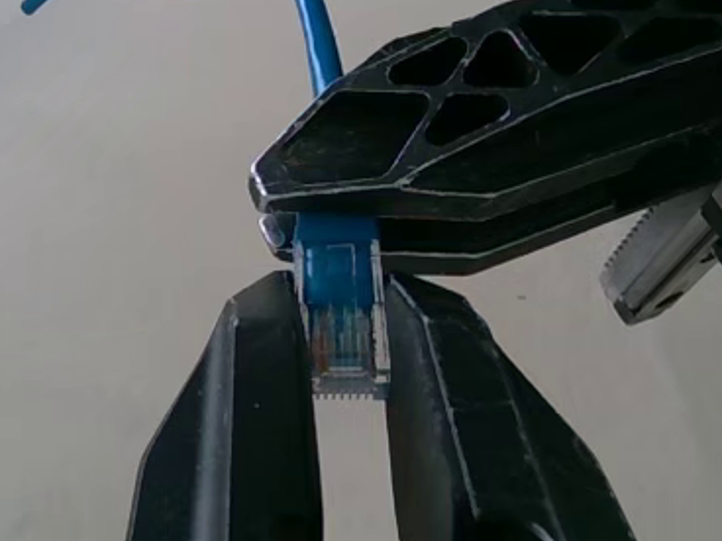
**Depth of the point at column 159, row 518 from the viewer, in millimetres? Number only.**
61

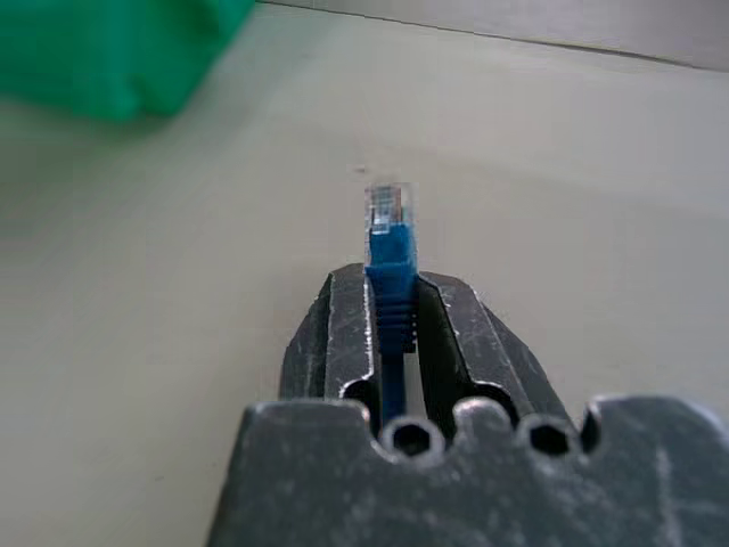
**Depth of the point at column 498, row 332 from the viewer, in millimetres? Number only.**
72

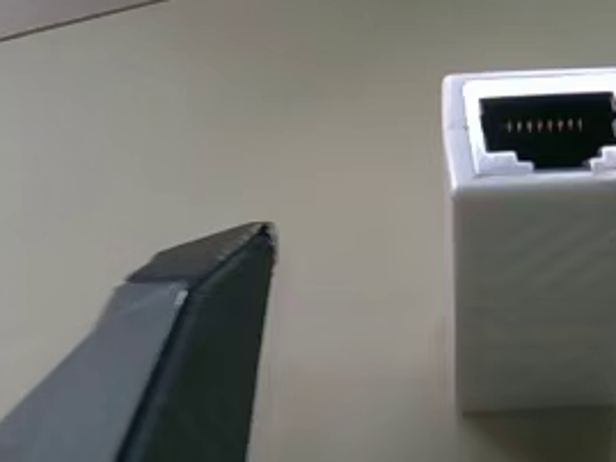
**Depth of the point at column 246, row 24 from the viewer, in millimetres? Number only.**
163

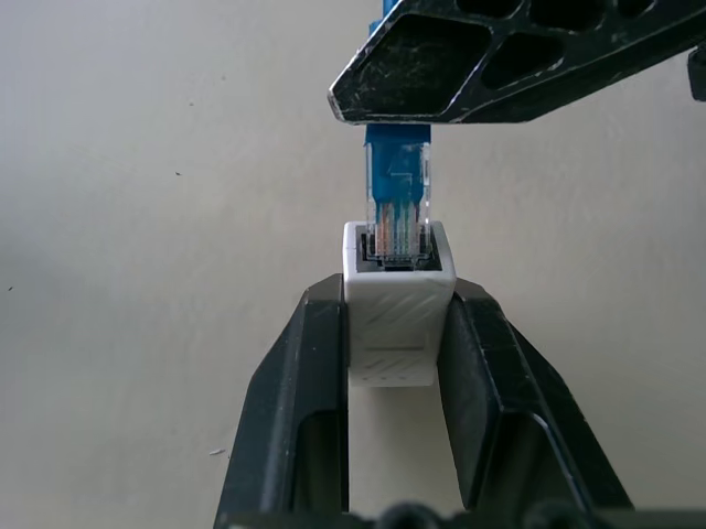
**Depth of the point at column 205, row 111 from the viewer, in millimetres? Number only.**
147

